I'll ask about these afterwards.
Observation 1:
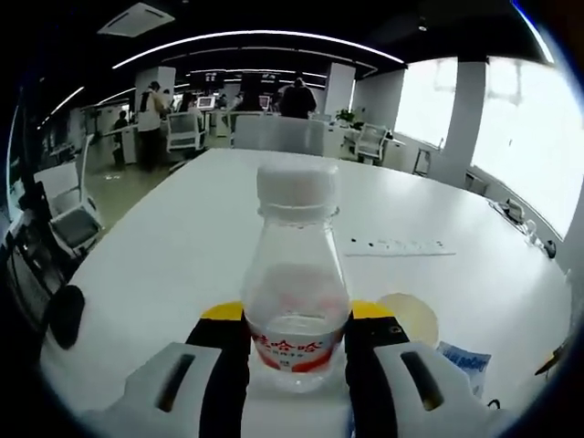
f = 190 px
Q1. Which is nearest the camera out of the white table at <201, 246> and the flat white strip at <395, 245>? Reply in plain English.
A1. The white table at <201, 246> and the flat white strip at <395, 245> differ in depth, and the closer of them is the white table.

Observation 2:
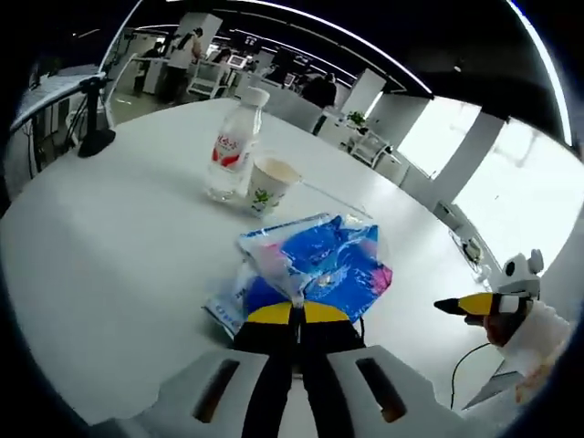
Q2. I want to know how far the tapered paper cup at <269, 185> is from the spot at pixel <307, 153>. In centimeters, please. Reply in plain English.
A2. The Euclidean distance from the tapered paper cup at <269, 185> to the spot at pixel <307, 153> measures 44.9 centimeters.

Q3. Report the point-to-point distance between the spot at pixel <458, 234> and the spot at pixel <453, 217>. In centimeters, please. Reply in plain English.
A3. The direct distance between the spot at pixel <458, 234> and the spot at pixel <453, 217> works out to 29.9 centimeters.

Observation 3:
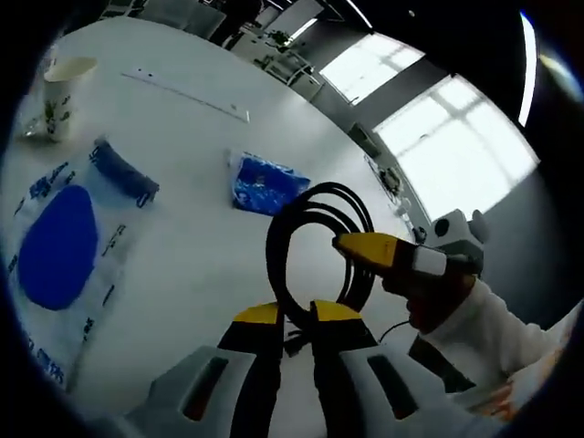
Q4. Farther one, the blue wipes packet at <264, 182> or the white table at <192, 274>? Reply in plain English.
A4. Between the blue wipes packet at <264, 182> and the white table at <192, 274>, the one lying at greater depth is the blue wipes packet.

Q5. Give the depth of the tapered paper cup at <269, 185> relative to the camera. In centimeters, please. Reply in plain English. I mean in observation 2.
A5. Seen from the camera, the tapered paper cup at <269, 185> lies at a depth of 26.0 centimeters.

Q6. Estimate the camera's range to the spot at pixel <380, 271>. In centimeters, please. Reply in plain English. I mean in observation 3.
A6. From the lens, the spot at pixel <380, 271> is about 14.5 centimeters away.

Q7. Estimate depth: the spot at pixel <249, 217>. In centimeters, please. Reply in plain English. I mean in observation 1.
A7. As far as I can tell, the spot at pixel <249, 217> is 35.1 centimeters from the camera.

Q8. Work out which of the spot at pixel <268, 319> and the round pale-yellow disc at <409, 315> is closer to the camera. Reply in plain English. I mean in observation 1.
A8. Of the spot at pixel <268, 319> and the round pale-yellow disc at <409, 315>, the one in front from the camera's view is the spot at pixel <268, 319>.

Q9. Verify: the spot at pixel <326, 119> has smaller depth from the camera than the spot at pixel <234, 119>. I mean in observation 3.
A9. No.

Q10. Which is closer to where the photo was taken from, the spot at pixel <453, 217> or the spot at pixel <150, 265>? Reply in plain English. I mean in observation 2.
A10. Checking the spot at pixel <453, 217> against the spot at pixel <150, 265>, the one with less depth is the spot at pixel <150, 265>.

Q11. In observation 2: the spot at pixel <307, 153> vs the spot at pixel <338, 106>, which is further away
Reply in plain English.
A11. As for the spot at pixel <307, 153> and the spot at pixel <338, 106>, the farther away is the spot at pixel <338, 106>.

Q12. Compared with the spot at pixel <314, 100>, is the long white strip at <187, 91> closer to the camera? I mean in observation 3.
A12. Yes.

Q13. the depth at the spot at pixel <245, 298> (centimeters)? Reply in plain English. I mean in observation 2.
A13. The spot at pixel <245, 298> has a depth from the camera of 17.9 centimeters.

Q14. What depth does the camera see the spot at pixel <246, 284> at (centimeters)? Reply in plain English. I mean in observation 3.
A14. The spot at pixel <246, 284> has a depth from the camera of 18.2 centimeters.

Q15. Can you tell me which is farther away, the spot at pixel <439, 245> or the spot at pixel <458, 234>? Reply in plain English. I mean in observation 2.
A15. In terms of distance to the camera, between the spot at pixel <439, 245> and the spot at pixel <458, 234> the larger belongs to the spot at pixel <458, 234>.

